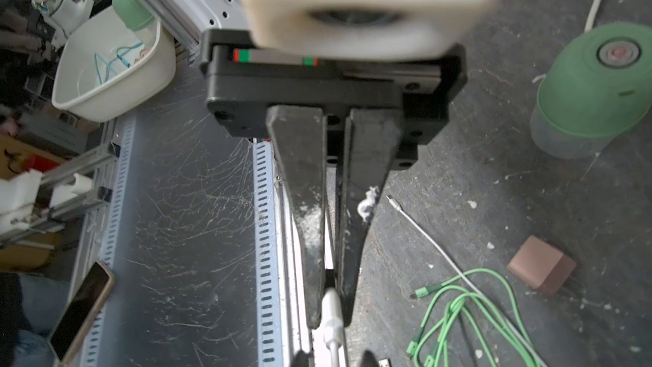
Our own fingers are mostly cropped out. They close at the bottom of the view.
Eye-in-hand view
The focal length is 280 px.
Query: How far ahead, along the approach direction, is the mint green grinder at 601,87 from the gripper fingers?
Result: approx. 7.6in
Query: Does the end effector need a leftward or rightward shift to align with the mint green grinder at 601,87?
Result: right
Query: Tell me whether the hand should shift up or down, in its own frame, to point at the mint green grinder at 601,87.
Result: up
